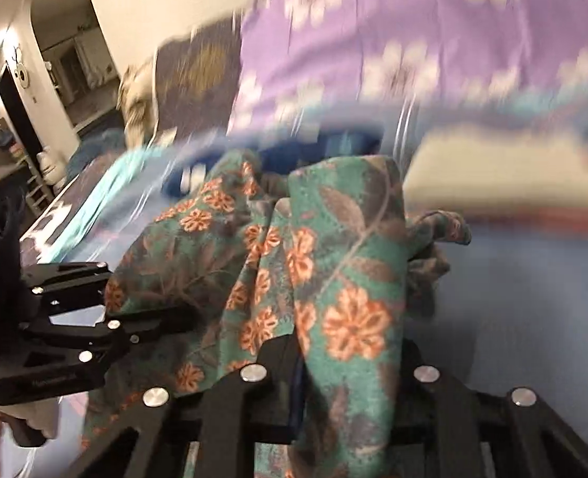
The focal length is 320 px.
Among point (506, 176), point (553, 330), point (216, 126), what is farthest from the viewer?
point (216, 126)

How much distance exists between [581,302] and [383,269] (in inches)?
8.23

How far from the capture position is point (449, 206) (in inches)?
11.19

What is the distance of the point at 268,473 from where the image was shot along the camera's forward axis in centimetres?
12.9

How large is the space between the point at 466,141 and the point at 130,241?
603mm

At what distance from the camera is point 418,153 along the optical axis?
37.4cm

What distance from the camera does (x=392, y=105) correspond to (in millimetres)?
639

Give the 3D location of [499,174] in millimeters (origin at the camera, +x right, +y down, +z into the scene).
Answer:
(205, -65, 272)

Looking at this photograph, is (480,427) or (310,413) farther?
(310,413)

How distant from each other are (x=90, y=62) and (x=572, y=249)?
4695 mm

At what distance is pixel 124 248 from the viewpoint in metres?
0.563

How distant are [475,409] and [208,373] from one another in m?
0.157

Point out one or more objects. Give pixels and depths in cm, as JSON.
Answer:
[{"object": "garment", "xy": [337, 275], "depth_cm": 8.5}]

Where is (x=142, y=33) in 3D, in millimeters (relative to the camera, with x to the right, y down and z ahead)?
(-889, -1106, 1380)

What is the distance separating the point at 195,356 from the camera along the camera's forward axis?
7.10 inches

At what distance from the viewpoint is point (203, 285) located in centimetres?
18.9

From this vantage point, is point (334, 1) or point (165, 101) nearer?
point (334, 1)

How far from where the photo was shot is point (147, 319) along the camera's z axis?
160 mm
